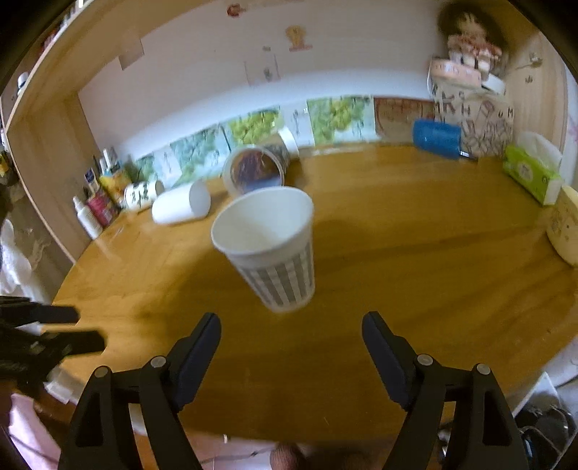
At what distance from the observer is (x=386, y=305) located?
0.17 metres

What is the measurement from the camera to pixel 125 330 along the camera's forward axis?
0.654 ft

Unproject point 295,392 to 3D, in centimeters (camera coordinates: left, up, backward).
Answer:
(-0.2, -9.9, -13.7)

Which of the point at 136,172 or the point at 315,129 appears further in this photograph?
the point at 136,172

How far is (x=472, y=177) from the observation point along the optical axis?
0.906 ft

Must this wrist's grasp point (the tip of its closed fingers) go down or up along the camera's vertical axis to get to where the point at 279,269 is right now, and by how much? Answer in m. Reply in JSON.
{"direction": "up", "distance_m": 0.027}

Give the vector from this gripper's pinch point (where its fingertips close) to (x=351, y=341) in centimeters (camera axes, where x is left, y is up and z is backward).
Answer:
(-4.4, -3.0, -2.7)

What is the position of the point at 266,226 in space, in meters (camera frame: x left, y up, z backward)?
(0.021, 0.022, -0.172)

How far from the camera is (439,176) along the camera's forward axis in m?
0.29

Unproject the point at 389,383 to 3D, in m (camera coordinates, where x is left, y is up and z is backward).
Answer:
(-0.038, -0.050, -0.071)

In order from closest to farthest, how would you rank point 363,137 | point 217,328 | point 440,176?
1. point 217,328
2. point 440,176
3. point 363,137

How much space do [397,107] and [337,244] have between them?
1.406 feet

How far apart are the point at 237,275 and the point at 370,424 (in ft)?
0.60

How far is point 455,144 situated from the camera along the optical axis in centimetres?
29.9

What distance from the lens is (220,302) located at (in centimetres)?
20.7

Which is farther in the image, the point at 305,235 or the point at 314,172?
the point at 314,172

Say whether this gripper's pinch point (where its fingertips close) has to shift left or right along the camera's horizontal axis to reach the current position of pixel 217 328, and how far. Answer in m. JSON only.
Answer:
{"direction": "left", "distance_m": 0.038}

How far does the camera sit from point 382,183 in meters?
0.30

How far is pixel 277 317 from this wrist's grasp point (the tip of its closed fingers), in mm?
60

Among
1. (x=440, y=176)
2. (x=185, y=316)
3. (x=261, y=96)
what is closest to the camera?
(x=185, y=316)

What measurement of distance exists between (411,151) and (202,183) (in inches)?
15.70

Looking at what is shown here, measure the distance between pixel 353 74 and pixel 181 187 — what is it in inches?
16.71

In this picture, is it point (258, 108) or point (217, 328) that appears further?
point (258, 108)

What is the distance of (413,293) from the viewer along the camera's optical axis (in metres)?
0.17

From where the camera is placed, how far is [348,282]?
195 millimetres

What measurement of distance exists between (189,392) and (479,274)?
9.69 inches

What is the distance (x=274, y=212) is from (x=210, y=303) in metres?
0.11
